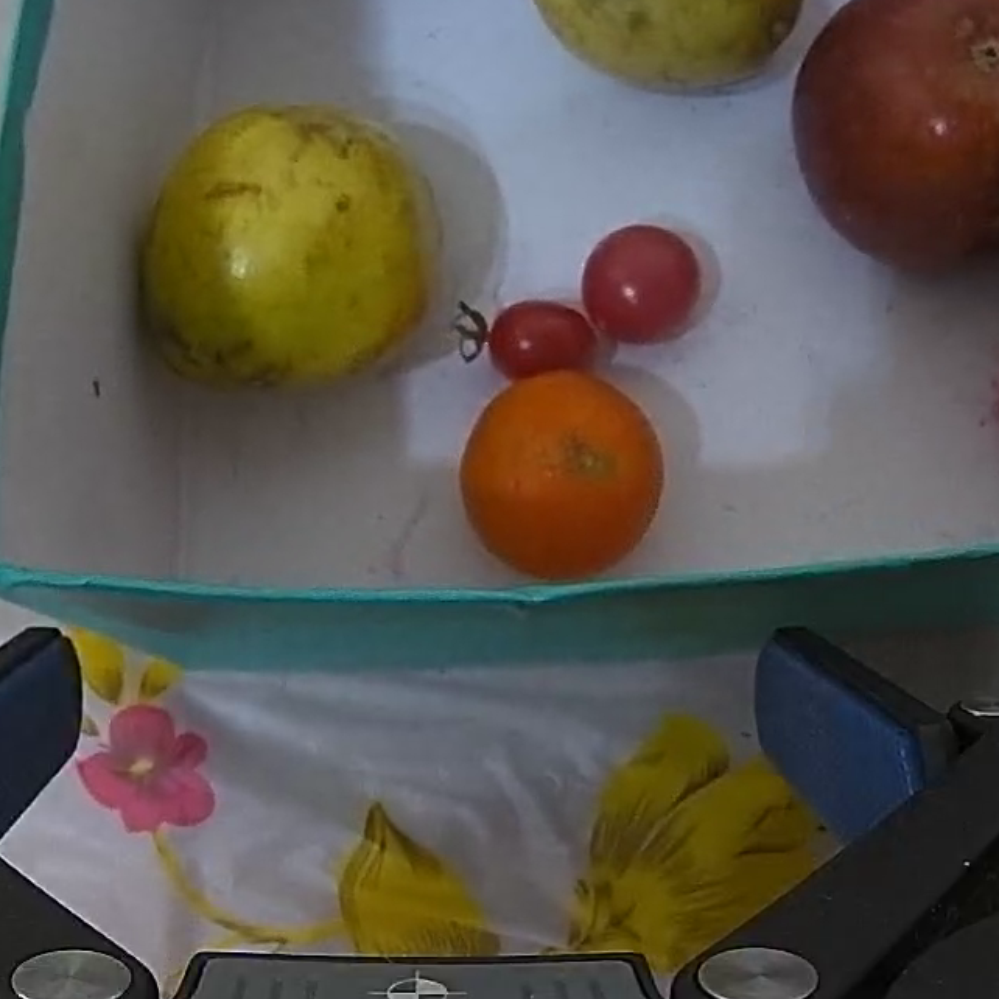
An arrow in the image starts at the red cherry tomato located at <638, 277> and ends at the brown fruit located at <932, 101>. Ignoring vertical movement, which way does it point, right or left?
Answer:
right
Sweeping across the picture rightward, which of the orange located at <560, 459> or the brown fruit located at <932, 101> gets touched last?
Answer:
the brown fruit
